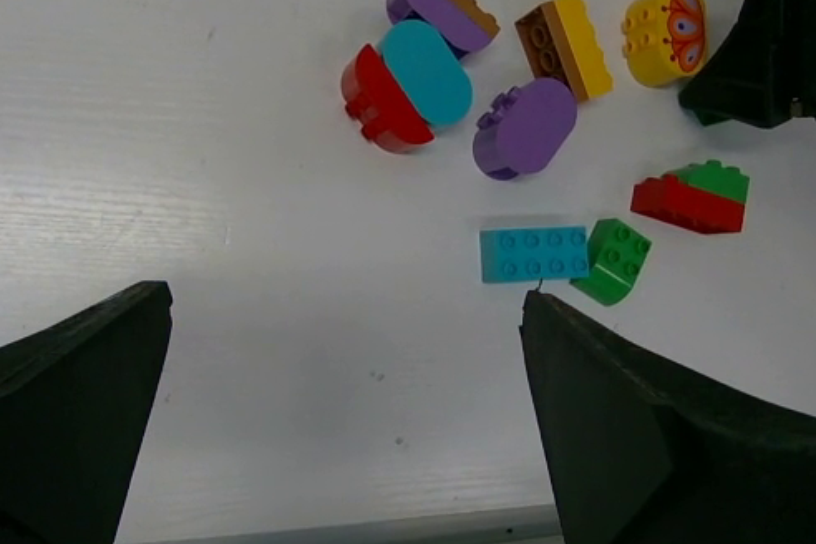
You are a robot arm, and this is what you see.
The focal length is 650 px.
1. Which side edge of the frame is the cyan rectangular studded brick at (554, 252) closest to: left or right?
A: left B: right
B
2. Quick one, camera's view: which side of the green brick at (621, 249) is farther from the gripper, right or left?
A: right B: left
A
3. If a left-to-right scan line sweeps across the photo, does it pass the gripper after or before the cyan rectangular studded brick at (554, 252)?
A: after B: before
B
